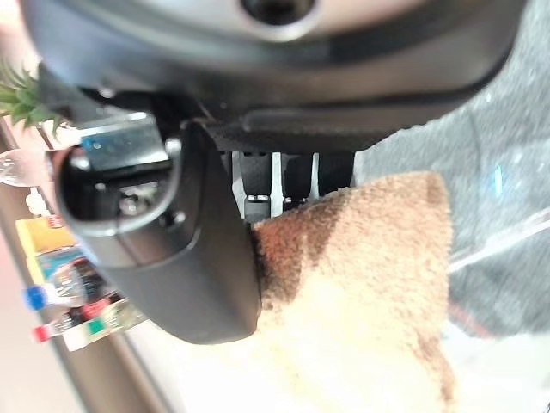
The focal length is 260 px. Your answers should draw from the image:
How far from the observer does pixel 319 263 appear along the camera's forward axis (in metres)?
0.098

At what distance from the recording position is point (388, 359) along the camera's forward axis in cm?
8.8

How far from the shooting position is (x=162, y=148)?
2.16 inches

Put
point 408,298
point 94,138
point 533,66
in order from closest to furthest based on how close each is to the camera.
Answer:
point 94,138 < point 408,298 < point 533,66

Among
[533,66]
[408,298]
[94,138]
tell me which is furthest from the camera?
[533,66]

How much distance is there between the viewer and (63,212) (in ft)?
0.180

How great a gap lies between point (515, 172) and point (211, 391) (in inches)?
10.22

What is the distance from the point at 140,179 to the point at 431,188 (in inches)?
3.59

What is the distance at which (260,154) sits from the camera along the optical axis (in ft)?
0.368

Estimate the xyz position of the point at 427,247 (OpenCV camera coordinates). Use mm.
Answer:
(53, 11, 89)

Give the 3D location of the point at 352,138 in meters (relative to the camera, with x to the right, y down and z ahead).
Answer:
(0.023, -0.022, 0.075)

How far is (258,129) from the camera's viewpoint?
0.216 ft

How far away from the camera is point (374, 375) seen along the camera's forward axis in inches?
3.55

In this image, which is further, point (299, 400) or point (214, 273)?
point (299, 400)

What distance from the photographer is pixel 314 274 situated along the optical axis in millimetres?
99

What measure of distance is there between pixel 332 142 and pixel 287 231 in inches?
1.50

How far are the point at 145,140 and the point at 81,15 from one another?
21mm

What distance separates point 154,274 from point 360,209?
0.071 m

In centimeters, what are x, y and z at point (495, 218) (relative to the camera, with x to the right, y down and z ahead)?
(18.9, 0.5, 22.0)

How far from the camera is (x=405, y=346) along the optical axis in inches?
3.36

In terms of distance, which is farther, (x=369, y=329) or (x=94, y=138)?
(x=369, y=329)

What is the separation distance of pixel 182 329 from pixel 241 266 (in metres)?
0.029

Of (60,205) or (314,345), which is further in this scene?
(314,345)
